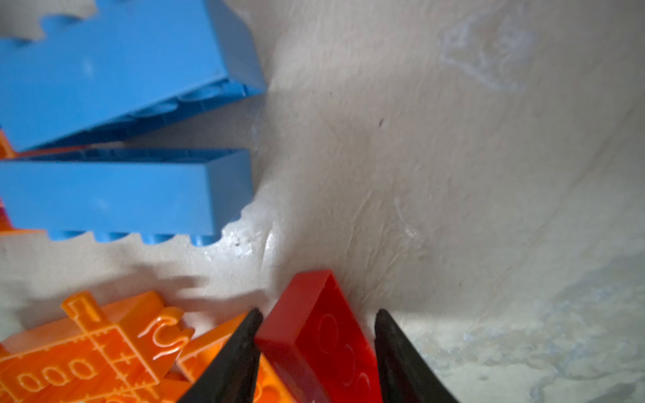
**Question:** Suppose a check flags an error unless the blue brick at <160, 193> sits left of the gripper from the camera's view. Would the check pass?
**Answer:** yes

**Question:** If this photo were rotated 90 degrees counterclockwise, would the red lego at <310, 339> be above or below the blue brick at <160, 193>?
**Answer:** above

